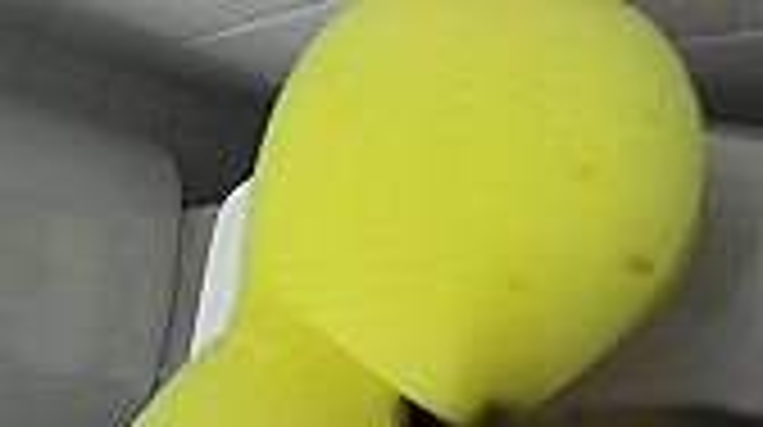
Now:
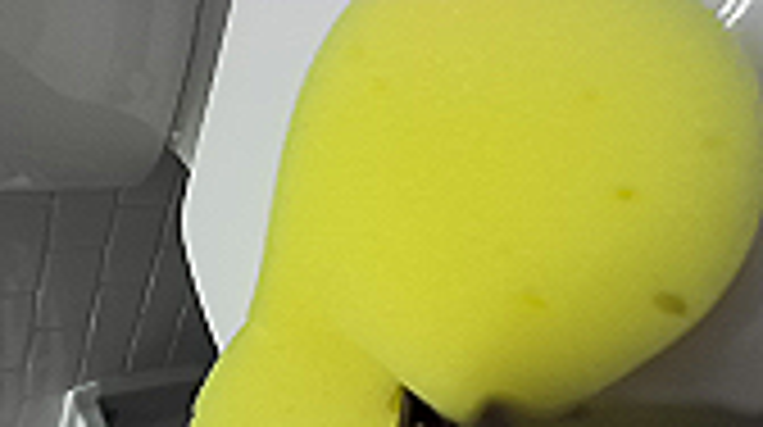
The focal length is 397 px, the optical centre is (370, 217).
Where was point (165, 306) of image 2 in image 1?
out of view
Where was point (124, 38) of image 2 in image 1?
[107, 310]
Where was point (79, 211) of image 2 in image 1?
out of view
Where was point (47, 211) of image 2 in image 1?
out of view
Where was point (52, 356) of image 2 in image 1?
out of view
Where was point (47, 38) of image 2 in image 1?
[35, 332]
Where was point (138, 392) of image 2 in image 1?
out of view
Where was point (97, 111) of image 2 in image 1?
[81, 381]
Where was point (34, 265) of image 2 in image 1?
out of view
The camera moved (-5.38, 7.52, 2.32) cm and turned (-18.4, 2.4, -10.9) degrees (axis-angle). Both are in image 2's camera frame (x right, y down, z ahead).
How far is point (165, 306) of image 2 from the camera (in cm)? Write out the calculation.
Match in image 1: out of view, so can't triangulate
Estimated depth ≈ 77.1 cm
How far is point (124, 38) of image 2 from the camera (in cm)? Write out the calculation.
Match in image 1: (107, 310)
Lens distortion: small
Without the rotation = (107, 310) rotated by (18.4, -2.4, 10.9) degrees = (82, 128)
Disparity in y = 128 - 38 = 90 px
Pixels from centre = 128 - 217 = -89 px
Depth = (focal length · move down - pixels from centre · move ahead) / disparity = (397 · 7.52 - (-89) · 2.32) / 90 = (2985.44 - (-206.48)) / 90 = 3191.92 / 90 = 35.5 cm
